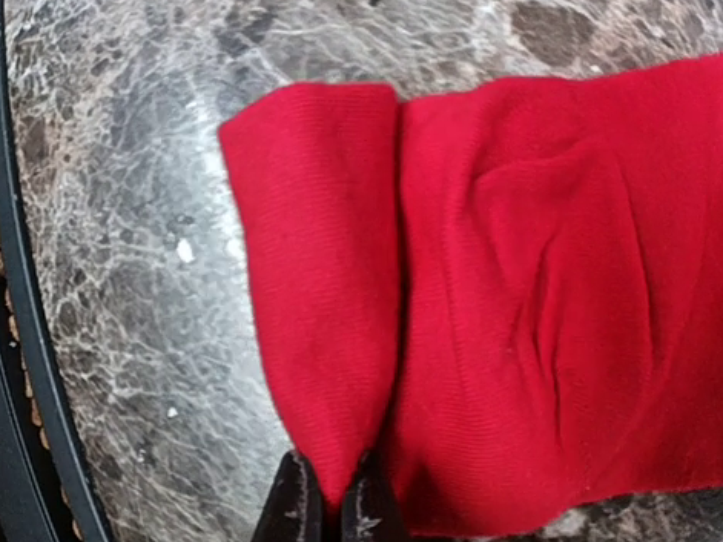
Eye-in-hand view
Compute the depth of the surface at [562, 350] in camera coordinates.
Options: 8cm | 15cm | 27cm | 47cm

8cm

Estimate the distance from the camera to the surface at [63, 231].
Options: 18cm | 7cm | 28cm | 11cm

11cm

Quick one: the surface at [37, 441] or the surface at [680, 269], which is farther out from the camera?
Options: the surface at [37, 441] | the surface at [680, 269]

the surface at [37, 441]

Find the distance between the surface at [65, 450] and the camera.
Options: 1cm | 3cm | 5cm | 11cm

11cm

What depth does the camera see the surface at [516, 68] at?
Options: 10cm | 19cm | 27cm | 14cm

10cm

